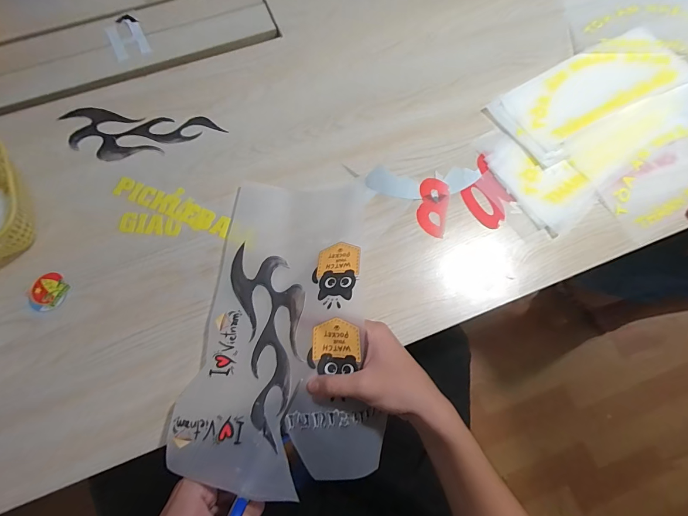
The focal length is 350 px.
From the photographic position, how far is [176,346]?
1.371ft

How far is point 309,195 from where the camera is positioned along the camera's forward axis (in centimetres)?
47.9

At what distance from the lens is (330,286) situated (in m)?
0.411

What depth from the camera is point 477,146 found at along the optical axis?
0.515 meters

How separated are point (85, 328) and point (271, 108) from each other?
1.268 feet

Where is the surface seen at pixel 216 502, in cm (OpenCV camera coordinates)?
(-13.4, 25.7, 36.9)

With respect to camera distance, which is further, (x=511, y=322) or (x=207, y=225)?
(x=511, y=322)

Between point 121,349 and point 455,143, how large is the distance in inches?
20.40

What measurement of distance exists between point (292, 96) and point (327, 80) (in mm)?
63

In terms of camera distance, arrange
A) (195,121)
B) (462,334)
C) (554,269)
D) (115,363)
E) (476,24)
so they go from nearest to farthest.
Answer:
(115,363) < (554,269) < (195,121) < (476,24) < (462,334)

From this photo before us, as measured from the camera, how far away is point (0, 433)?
39.2 centimetres

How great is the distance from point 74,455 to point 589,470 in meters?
1.388

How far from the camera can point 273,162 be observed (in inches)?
19.48

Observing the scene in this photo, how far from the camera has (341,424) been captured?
375mm

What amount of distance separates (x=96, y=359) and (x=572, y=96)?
2.460 feet

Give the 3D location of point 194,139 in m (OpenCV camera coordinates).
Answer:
(-0.218, -0.173, 0.513)

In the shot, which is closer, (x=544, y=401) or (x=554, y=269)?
(x=554, y=269)

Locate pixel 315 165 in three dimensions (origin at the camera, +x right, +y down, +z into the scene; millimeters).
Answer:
(-40, -132, 498)

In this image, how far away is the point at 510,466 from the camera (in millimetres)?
1067

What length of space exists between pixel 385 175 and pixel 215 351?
318 millimetres

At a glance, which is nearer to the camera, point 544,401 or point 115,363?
point 115,363

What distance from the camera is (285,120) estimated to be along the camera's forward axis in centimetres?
52.8

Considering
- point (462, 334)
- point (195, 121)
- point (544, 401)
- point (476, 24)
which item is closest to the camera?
point (195, 121)
